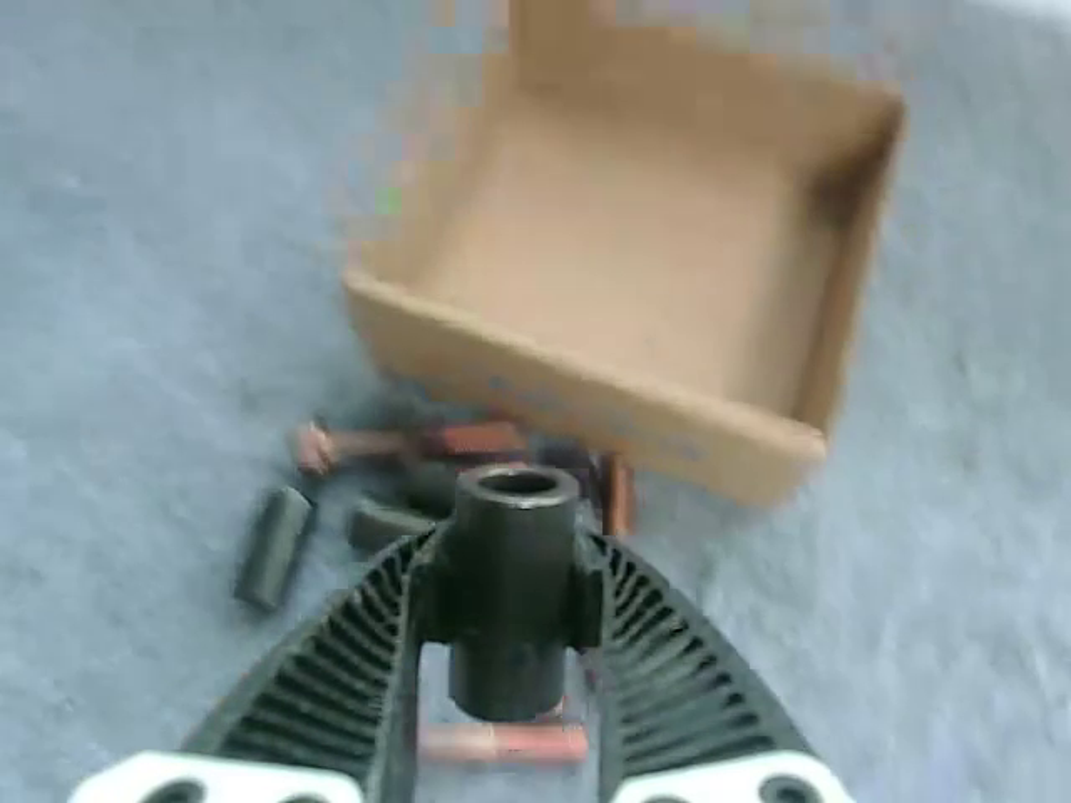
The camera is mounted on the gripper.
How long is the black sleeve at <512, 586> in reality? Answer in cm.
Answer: I'd put the black sleeve at <512, 586> at 3.8 cm.
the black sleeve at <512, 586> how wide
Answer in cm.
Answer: Looks like 1.8 cm.
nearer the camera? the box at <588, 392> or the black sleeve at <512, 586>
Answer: The nearer one is the black sleeve.
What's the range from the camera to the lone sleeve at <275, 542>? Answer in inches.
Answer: The camera is 9.1 in from the lone sleeve at <275, 542>.
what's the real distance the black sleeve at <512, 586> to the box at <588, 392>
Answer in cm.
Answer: 12.8 cm
